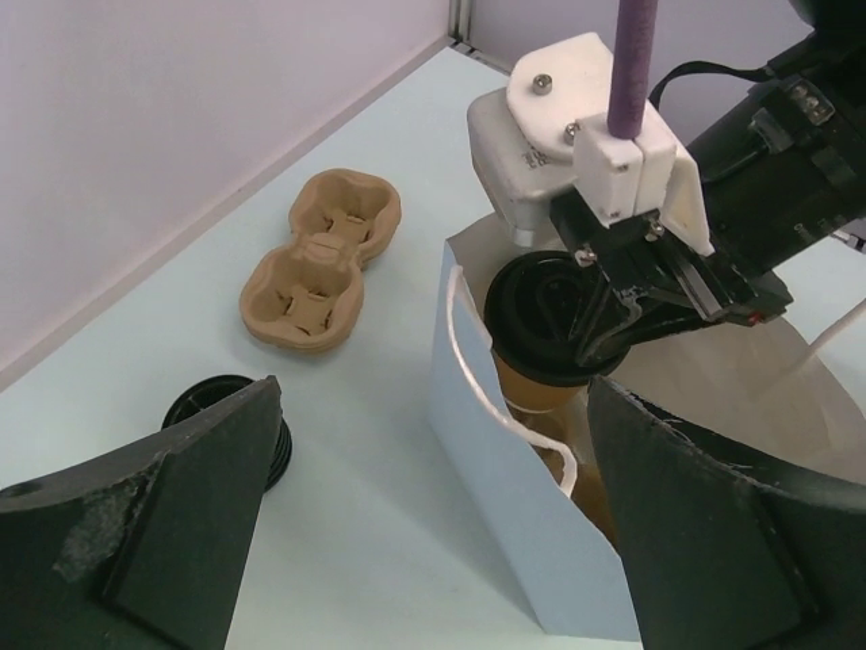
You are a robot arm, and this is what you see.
Figure out whether the round black lid @ (214, 389) lies left or right of the hand.
Answer:
Going by the photo, left.
Measured only along the gripper's pointing direction, how far away from the fingertips is the round black lid @ (214, 389), in millimeters?
Answer:
Roughly 152 mm.
